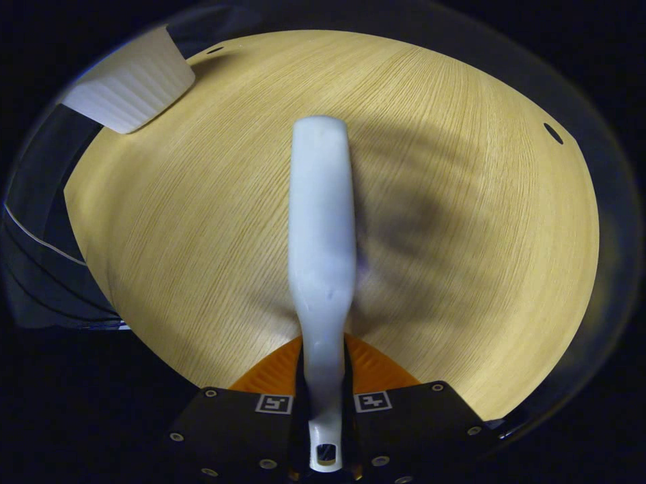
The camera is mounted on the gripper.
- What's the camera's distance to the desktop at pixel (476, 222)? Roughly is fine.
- 14 centimetres
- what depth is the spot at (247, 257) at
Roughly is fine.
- 15 centimetres
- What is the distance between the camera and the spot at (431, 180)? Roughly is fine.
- 15 centimetres
